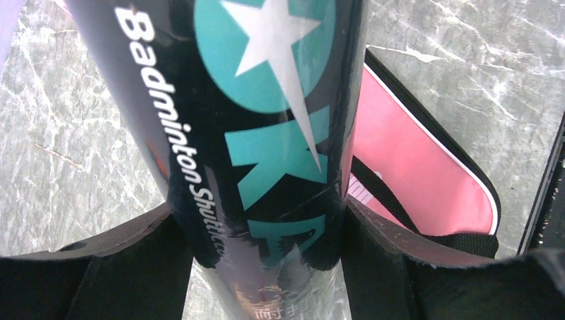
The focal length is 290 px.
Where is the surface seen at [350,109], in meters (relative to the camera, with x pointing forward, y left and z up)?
(0.079, -0.019, 0.014)

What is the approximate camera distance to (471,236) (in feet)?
0.71

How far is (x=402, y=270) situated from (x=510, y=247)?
0.23 metres

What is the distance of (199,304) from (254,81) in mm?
317

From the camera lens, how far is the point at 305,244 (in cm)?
9.8

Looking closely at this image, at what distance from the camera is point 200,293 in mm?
313

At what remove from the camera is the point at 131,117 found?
0.07 m

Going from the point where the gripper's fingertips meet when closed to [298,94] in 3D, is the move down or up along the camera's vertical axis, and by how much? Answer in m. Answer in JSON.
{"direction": "up", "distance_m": 0.032}

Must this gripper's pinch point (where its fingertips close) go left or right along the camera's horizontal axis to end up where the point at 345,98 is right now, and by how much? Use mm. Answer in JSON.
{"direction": "right", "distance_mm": 22}

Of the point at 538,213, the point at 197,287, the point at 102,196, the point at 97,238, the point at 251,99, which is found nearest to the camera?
the point at 251,99

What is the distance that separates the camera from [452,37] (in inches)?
10.33

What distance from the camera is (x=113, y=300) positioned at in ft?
0.23

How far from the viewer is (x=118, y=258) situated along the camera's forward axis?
0.07 meters

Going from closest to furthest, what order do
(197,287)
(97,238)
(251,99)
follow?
(251,99) < (97,238) < (197,287)

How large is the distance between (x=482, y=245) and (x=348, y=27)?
22.4 centimetres

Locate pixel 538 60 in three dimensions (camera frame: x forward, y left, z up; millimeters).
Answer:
(241, -218, 86)

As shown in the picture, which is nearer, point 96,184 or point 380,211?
point 380,211

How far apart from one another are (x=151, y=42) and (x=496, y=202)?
0.26 metres

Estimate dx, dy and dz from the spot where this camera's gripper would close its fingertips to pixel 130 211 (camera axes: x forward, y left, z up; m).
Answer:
(0.201, 0.179, -0.044)

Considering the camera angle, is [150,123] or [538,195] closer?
[150,123]

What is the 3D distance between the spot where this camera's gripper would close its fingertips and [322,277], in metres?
0.05

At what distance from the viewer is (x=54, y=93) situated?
0.41 meters

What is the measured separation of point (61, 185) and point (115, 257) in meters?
0.41

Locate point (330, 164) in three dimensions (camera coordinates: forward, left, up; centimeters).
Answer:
(8.3, -1.4, -0.1)

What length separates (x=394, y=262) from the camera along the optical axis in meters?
0.07

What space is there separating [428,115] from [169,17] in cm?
25.0

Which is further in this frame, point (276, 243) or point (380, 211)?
point (380, 211)
